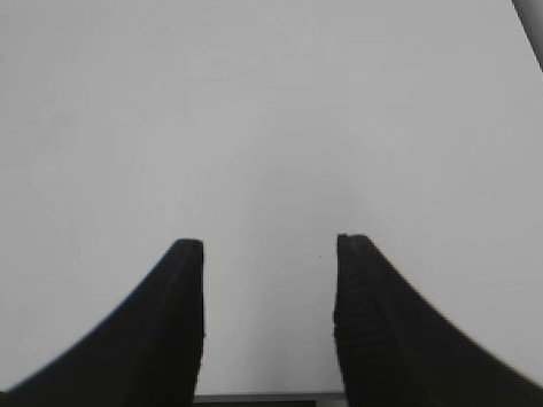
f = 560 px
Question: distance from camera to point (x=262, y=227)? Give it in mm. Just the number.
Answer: 399

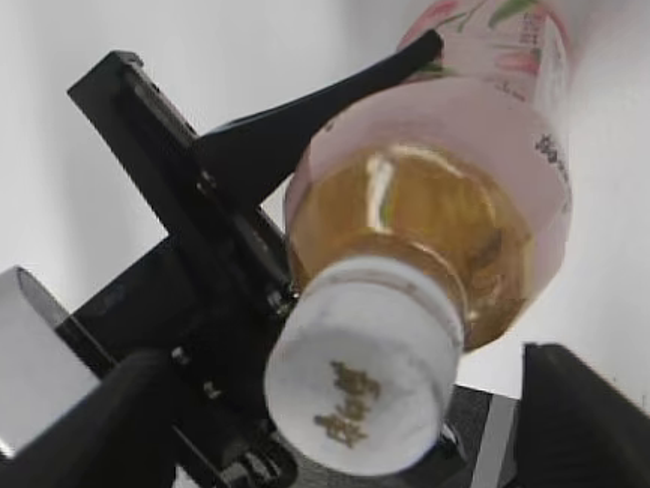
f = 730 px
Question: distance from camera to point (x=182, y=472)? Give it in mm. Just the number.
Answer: 158

